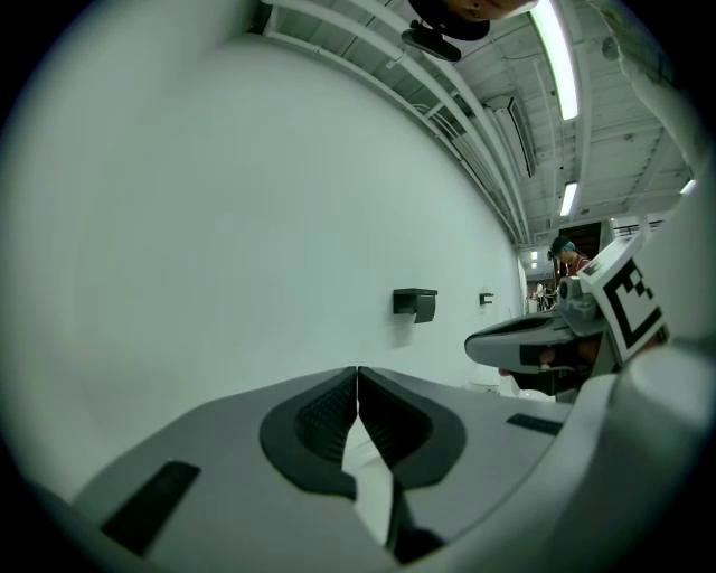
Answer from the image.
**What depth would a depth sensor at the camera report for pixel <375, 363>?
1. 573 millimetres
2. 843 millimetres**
1.

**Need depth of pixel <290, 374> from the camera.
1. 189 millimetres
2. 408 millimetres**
2.

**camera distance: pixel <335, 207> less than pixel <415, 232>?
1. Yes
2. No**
1.

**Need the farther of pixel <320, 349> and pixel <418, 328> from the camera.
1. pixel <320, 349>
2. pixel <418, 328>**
2.

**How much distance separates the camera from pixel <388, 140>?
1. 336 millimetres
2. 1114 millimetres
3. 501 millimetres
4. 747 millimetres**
4.

